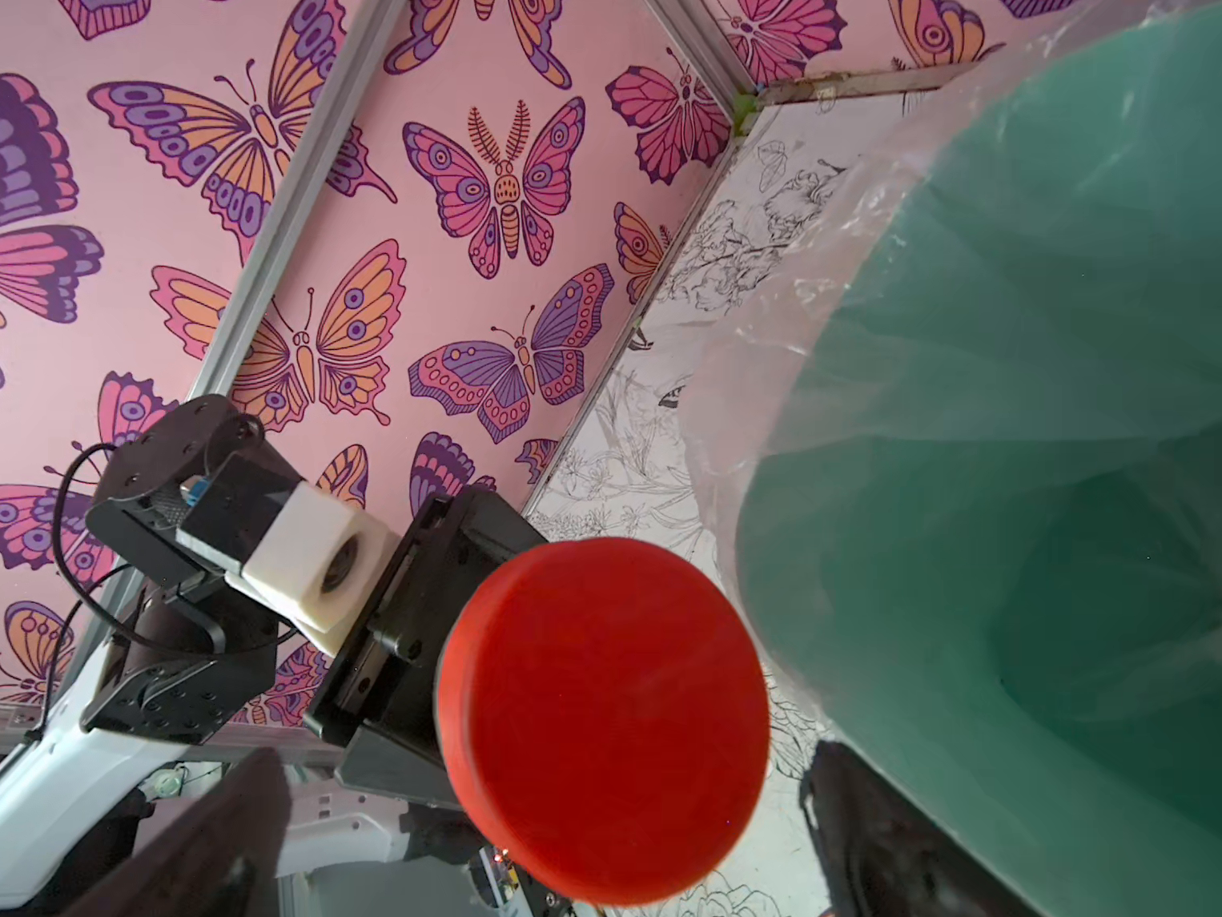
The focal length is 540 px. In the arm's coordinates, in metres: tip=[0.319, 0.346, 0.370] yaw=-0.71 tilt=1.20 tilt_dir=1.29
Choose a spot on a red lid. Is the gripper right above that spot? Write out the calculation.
Red lid: pixel (598, 689)
Spot straight below the gripper: (558, 780)
Gap right in the picture ~ 0.006 m
Gap up in the picture ~ 0.014 m
Picture right, in the arm's axes = (cos(yaw), sin(yaw)) = (cos(-0.71), sin(-0.71)) = (0.758, -0.652)
Picture up, in the arm's axes = (-sin(yaw), cos(yaw)) = (0.652, 0.758)
Move = gap right * picture right + gap up * picture up = 0.006 * (0.758, -0.652) + 0.014 * (0.652, 0.758) = (0.014, 0.007) m
New position = tip + move = (0.319, 0.346) + (0.014, 0.007) = (0.333, 0.353) m
Distance to move = sqrt(0.014**2 + 0.007**2) = 0.016 m
Lined up (within 0.02 m)? 0.016 < 0.02, so yes
